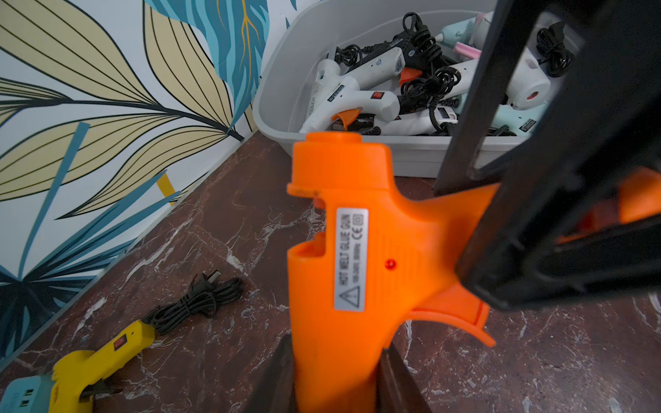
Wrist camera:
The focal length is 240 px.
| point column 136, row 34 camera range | 30.7 centimeters |
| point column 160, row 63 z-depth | 33.6 centimeters |
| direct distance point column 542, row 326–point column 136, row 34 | 54.9 centimeters |
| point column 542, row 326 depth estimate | 22.7 centimeters |
